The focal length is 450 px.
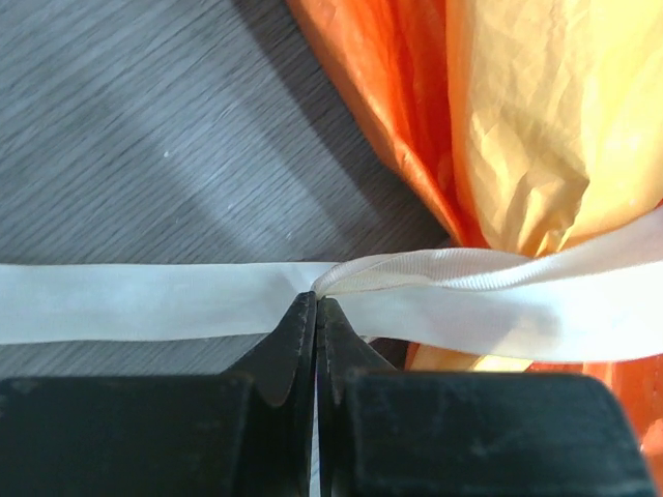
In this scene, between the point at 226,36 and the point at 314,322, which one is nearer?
the point at 314,322

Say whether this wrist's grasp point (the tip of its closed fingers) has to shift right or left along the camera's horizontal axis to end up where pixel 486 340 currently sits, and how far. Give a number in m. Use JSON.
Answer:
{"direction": "right", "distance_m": 0.051}

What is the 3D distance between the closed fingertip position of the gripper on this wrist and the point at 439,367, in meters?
0.05

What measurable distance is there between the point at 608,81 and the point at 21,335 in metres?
0.17

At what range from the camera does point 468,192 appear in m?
0.13

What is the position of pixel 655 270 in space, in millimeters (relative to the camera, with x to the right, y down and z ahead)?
(82, 6, 114)

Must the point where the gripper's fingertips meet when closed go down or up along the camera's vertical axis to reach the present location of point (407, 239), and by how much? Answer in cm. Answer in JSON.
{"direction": "up", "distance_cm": 2.2}

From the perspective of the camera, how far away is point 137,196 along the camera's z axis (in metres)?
0.14

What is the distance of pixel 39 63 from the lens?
0.403 feet

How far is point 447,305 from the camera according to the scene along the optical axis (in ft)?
0.43

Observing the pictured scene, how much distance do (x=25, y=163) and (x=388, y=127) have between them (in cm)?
10.4

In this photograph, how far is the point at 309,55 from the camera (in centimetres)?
15.4

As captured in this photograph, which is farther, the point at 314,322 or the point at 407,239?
the point at 407,239

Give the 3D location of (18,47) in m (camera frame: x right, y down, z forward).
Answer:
(-0.086, -0.056, 0.120)

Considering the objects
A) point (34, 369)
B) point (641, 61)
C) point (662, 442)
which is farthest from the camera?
point (662, 442)

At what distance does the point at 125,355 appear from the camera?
0.474ft

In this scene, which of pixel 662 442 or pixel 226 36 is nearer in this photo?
pixel 226 36

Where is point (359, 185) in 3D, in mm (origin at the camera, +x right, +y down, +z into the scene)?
(11, -24, 170)

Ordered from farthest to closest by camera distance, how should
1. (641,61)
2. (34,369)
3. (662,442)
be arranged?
(662,442) > (34,369) > (641,61)

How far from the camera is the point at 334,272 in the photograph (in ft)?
0.49

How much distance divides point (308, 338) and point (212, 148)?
0.07 m

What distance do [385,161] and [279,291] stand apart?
0.199 ft

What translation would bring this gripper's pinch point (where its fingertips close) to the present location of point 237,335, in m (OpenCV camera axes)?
(-0.027, 0.013, 0.010)

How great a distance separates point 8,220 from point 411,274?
118 millimetres

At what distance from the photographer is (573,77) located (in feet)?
0.34

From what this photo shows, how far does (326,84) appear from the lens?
159 millimetres
